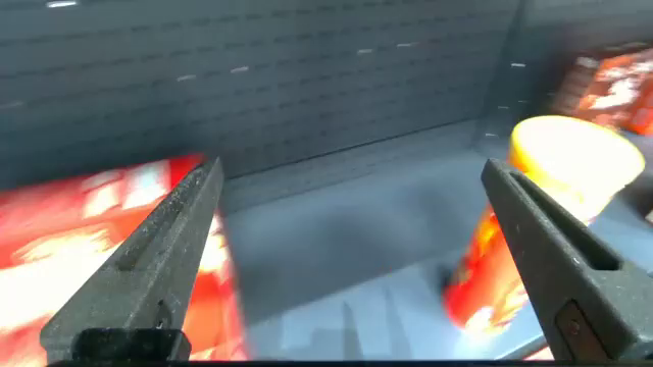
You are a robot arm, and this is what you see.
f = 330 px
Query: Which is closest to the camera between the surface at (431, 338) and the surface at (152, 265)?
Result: Should be the surface at (152, 265).
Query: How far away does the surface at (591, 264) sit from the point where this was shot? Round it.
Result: 0.08 m or so.
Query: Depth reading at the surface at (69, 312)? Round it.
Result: About 0.07 m from the camera.
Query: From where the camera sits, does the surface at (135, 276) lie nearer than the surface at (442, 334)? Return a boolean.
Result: true
